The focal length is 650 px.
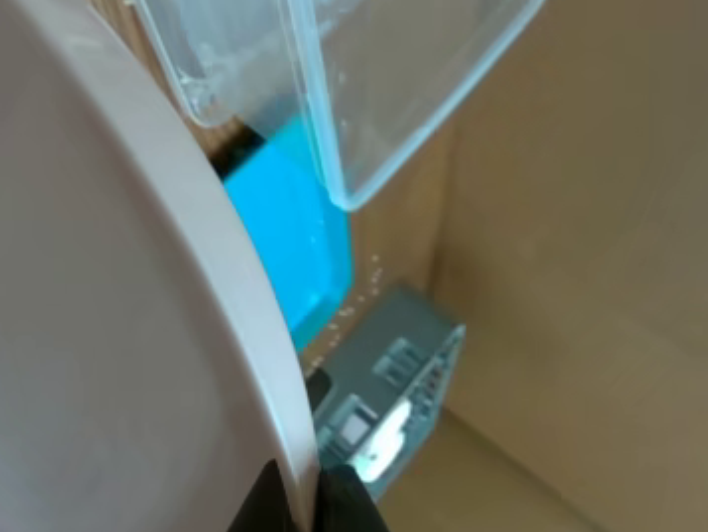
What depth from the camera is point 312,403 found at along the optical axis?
77.3 cm

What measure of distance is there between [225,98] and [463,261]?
589 millimetres

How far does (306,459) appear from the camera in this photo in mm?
80

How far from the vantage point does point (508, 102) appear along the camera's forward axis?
25.07 inches

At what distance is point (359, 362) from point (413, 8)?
0.505 metres

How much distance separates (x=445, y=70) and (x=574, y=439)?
32.85 inches

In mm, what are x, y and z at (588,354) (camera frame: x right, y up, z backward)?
(296, -112, -842)

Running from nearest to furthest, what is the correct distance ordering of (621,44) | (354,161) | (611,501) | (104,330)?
(104,330), (354,161), (621,44), (611,501)

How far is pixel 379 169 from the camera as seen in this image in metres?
0.318

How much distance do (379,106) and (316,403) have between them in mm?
502

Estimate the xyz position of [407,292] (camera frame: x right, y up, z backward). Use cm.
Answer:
(6.8, -3.5, -84.9)

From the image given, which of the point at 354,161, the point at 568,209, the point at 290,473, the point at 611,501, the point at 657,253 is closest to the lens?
the point at 290,473

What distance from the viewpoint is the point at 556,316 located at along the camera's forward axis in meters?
0.834

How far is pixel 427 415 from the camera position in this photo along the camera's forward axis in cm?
118.8

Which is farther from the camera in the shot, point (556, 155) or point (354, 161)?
point (556, 155)

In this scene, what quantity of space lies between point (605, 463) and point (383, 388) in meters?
0.445

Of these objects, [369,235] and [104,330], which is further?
[369,235]

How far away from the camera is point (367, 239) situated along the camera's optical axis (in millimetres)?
682

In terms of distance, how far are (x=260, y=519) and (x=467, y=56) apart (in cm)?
31.8

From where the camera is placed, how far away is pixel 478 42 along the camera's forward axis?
353 millimetres

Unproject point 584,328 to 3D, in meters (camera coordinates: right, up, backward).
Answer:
(0.280, -0.077, -0.811)

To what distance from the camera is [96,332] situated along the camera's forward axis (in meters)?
0.113

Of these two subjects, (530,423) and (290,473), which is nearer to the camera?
(290,473)
